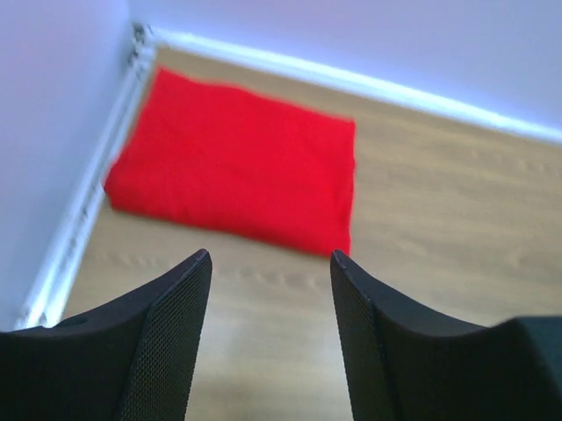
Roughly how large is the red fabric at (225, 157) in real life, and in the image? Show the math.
Physical size: about 27.4 cm
Opposite edges: (132, 137), (353, 186)
Apparent size = sqrt((353 - 132)^2 + (186 - 137)^2) = 226 px
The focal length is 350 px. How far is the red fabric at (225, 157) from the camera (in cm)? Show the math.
Depth = focal length * physical size / apparent size = 350 * 27.4 / 226 = 42.4 cm
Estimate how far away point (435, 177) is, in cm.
50.9
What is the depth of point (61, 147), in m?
0.375
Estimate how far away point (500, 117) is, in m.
0.595
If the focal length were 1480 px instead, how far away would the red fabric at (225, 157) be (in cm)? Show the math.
Depth = focal length * physical size / apparent size = 1480 * 27.4 / 226 = 179.4 cm
